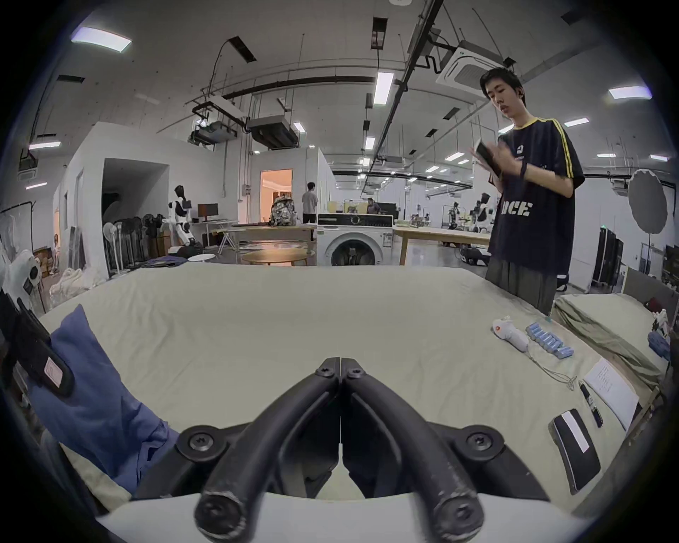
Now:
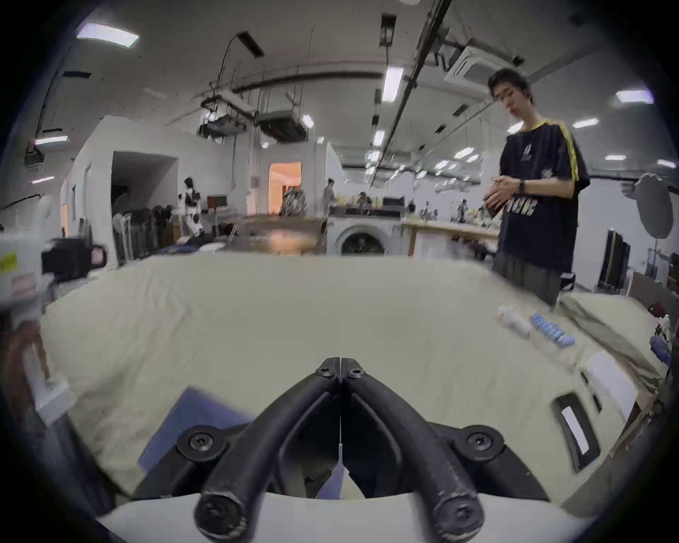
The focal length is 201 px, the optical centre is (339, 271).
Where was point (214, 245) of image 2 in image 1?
[203, 256]
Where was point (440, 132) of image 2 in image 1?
[431, 136]
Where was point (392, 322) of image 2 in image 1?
[383, 340]
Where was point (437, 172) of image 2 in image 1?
[428, 176]
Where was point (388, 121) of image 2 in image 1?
[379, 126]
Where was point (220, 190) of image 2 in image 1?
[211, 198]
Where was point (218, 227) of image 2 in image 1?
[208, 236]
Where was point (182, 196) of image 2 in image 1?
[172, 204]
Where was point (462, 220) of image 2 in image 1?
[453, 224]
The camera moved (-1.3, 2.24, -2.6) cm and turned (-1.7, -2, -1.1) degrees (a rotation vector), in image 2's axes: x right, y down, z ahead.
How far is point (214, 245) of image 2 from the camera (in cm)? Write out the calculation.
Same point in image 1: (203, 256)
Lens distortion: too large to triangulate
Estimated depth ≈ 189.2 cm
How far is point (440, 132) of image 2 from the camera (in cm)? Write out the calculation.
Same point in image 1: (431, 136)
Lens distortion: too large to triangulate
Estimated depth ≈ 643.2 cm
